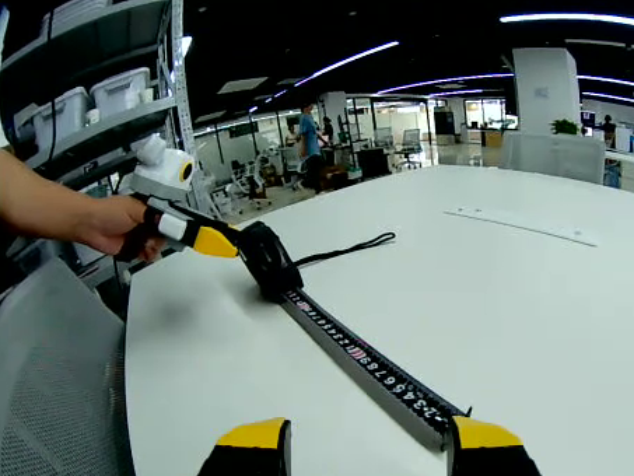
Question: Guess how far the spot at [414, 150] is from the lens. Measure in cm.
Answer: 526

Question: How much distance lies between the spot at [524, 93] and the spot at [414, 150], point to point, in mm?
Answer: 2361

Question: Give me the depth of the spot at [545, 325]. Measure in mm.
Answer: 194

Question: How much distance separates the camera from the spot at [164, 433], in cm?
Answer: 18

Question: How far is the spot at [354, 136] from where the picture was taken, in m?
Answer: 5.78

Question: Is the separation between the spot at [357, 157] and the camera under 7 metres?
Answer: Yes

